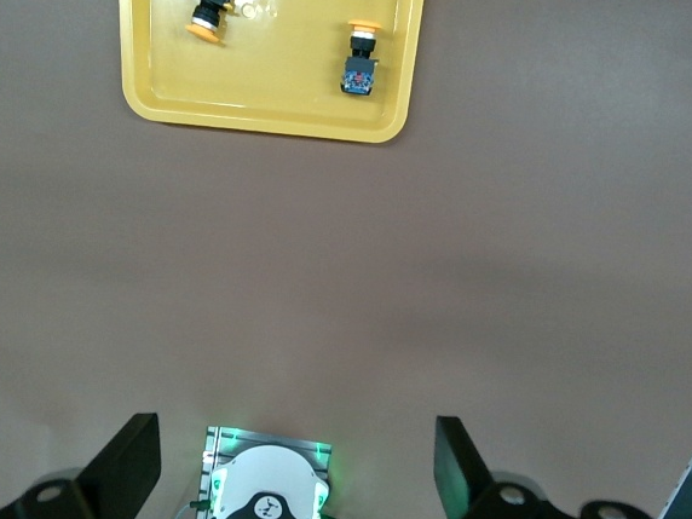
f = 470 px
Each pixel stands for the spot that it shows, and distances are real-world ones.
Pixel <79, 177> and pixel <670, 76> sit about 74.8 centimeters from each other.
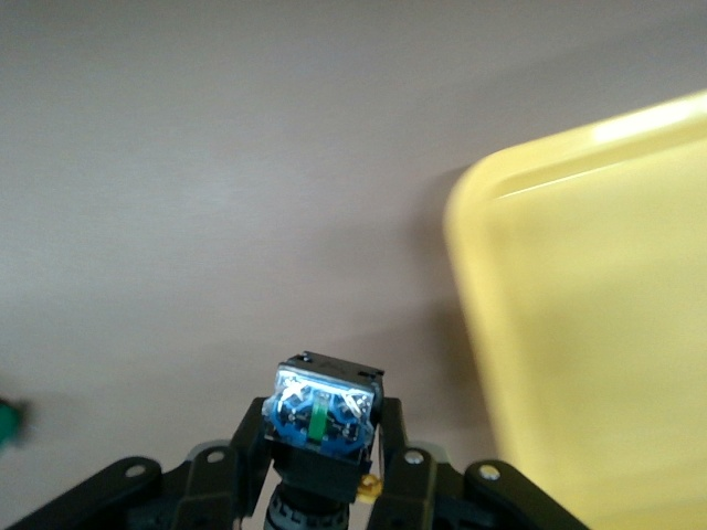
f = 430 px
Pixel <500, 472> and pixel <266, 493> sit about 21.6 centimeters from each other.
